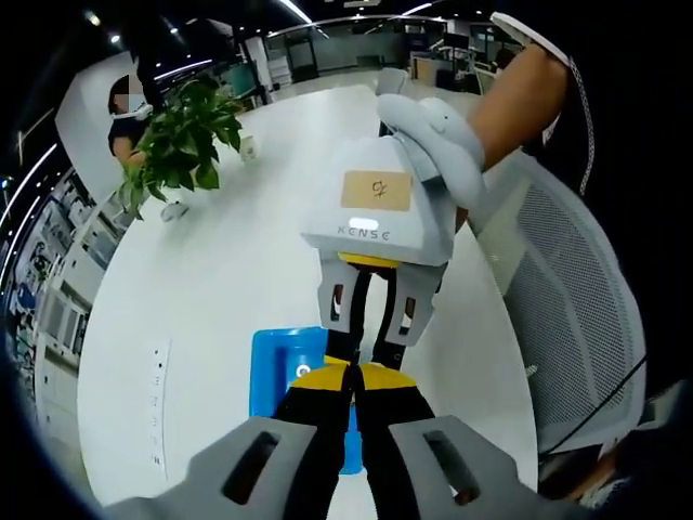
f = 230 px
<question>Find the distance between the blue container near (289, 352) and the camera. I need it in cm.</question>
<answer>The depth is 28.1 centimetres.</answer>
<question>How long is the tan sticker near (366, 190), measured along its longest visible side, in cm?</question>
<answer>2.5 centimetres.</answer>
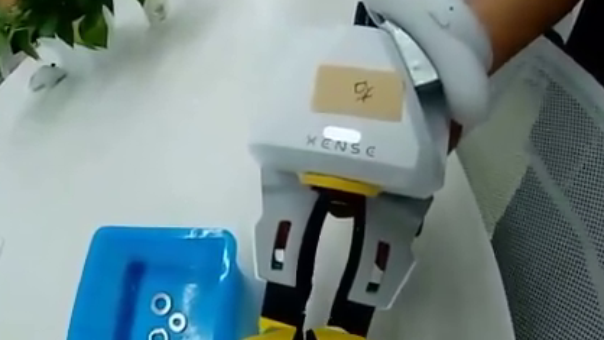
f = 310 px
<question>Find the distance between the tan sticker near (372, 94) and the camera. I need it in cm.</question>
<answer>The depth is 7.7 centimetres.</answer>
